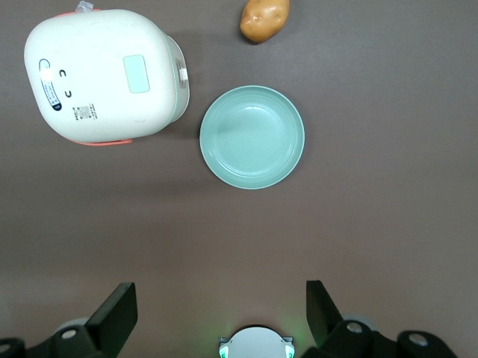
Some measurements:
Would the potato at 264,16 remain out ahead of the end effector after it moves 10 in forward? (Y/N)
Y
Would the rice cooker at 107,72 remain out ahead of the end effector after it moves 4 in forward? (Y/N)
Y
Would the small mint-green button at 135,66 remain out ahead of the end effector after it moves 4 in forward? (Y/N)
Y
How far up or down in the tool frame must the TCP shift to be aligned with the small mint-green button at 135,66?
6.6 in up
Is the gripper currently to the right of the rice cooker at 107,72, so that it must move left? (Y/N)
Y
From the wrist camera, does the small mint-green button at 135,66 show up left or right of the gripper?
left
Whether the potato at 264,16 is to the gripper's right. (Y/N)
Y
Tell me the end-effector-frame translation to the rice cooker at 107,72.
6.3 in left, then 6.3 in up, then 8.8 in forward
